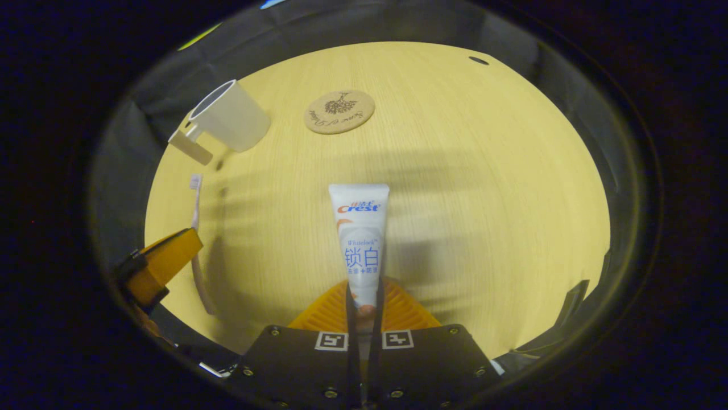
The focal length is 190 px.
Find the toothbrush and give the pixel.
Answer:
(197, 222)

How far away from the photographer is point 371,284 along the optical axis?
4.91 inches

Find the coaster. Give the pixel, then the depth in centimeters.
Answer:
(340, 112), 19.6 centimeters

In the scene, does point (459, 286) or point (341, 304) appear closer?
point (341, 304)

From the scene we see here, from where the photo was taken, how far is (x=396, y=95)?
7.96 inches

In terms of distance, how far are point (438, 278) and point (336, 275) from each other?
3.64 inches

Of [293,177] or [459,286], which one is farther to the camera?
[293,177]

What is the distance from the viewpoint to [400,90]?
205mm

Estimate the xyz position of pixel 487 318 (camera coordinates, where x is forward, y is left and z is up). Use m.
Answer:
(0.121, -0.124, -0.125)

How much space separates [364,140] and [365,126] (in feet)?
0.084

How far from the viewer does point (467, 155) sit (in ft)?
0.550

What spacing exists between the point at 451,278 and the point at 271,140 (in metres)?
0.277

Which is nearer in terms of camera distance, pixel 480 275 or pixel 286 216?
pixel 480 275

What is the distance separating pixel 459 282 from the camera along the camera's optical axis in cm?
13.8

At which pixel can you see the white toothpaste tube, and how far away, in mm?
(360, 232), 137 mm

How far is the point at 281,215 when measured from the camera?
177 mm

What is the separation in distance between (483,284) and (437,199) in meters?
0.106

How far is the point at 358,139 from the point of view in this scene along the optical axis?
0.617 ft

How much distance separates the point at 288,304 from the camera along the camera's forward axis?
15.1 centimetres

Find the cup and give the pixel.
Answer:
[228, 117]

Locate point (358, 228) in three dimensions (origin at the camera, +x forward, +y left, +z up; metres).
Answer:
(0.138, 0.005, -0.016)
